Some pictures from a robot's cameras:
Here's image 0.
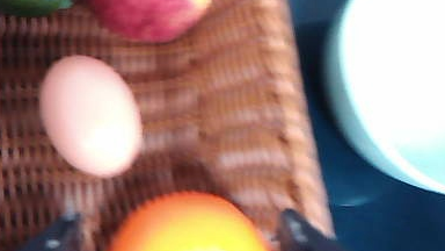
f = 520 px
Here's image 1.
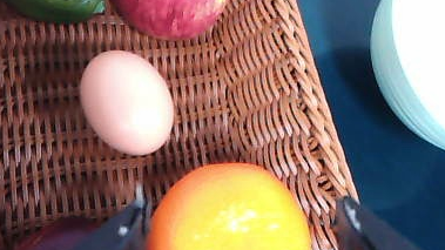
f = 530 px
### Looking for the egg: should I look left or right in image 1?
left

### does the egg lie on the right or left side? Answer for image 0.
left

